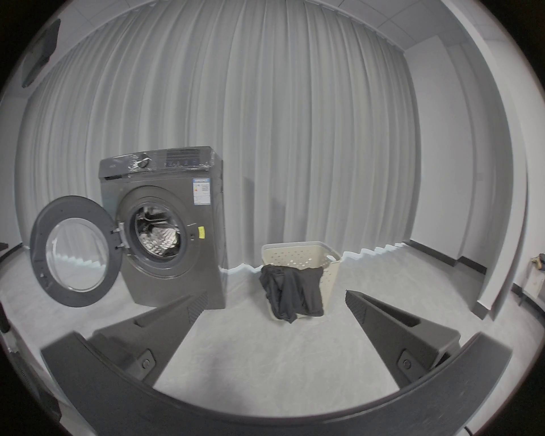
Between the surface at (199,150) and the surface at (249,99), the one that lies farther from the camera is the surface at (249,99).
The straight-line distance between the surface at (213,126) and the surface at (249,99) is 13 in.
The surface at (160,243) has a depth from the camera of 32 in.
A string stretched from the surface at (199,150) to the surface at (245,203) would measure 23 in.
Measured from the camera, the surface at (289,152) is 39 in away.
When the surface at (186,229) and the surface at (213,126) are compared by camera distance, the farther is the surface at (213,126).
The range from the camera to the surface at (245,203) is 42 in.
